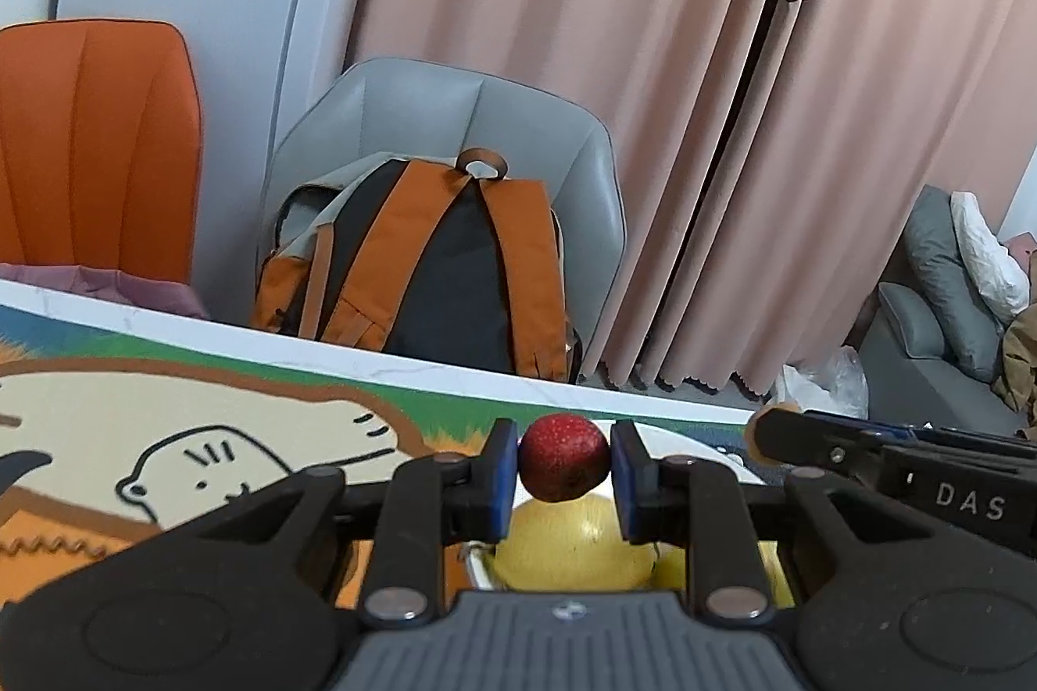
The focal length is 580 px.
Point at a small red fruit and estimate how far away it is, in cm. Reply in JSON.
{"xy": [564, 455], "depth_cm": 13.1}
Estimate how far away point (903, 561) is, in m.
0.061
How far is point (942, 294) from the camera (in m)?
1.723
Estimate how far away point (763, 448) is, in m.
0.187
